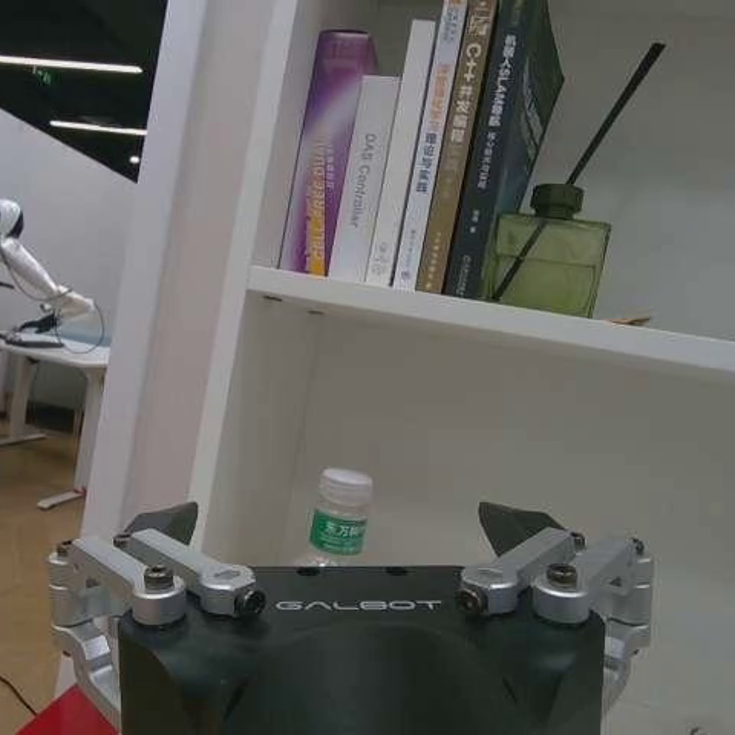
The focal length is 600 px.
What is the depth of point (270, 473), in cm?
58.8
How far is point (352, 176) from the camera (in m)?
0.478
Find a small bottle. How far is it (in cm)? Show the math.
Location: (339, 527)
Endpoints: (313, 514), (365, 530)
Span in the image = sqrt((365 - 313)^2 + (530 - 514)^2) = 54 px
Real span ≈ 4.1 cm
Distance = focal length * real span / span in the image = 600 * 4.1 / 54 = 45.6 cm
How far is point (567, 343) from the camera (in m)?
0.388
